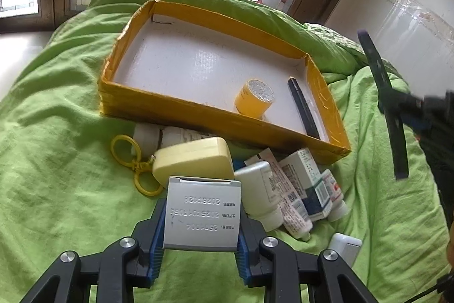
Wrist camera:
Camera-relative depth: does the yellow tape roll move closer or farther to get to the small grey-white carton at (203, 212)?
closer
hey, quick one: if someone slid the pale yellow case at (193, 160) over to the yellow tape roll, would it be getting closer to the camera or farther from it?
farther
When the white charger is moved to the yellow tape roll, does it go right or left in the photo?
left
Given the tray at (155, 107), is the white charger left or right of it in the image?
right
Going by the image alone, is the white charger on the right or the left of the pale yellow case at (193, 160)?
right
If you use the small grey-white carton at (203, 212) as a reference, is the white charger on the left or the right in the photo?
right
